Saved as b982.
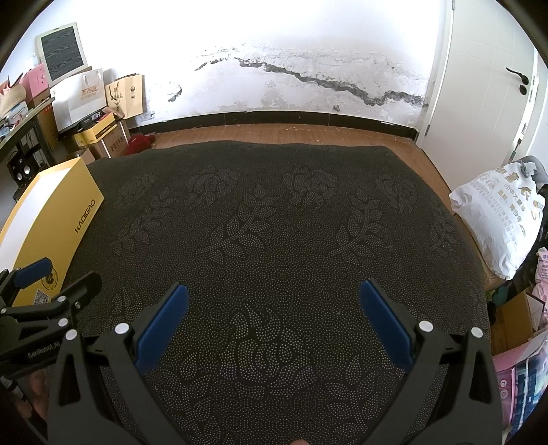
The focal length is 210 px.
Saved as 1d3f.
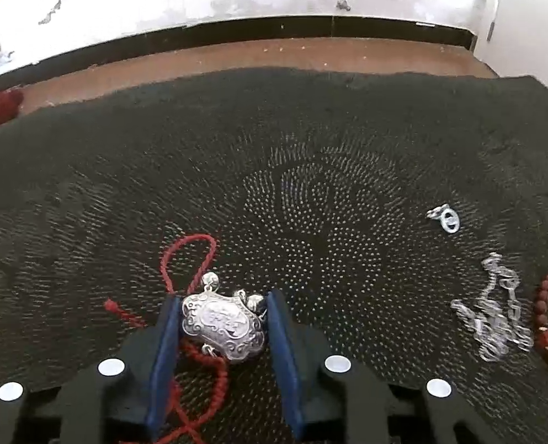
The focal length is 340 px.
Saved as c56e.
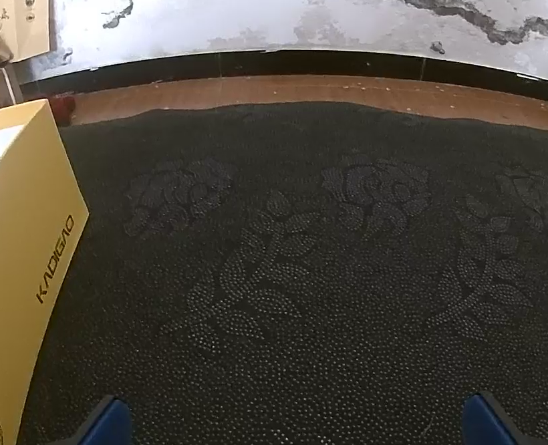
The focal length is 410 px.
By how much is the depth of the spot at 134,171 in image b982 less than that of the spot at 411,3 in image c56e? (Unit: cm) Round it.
95 centimetres
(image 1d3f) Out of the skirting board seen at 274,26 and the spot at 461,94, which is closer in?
the spot at 461,94
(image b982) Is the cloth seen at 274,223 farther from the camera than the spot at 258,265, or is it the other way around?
the cloth seen at 274,223
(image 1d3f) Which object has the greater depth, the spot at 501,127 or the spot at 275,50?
the spot at 275,50
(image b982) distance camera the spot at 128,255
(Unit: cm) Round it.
24 centimetres
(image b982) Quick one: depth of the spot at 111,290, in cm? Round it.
21 centimetres
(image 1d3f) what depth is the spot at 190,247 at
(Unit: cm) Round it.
16 centimetres
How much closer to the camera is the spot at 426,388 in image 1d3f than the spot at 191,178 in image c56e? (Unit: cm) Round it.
27 centimetres
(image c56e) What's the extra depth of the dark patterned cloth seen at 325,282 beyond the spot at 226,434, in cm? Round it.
7 centimetres
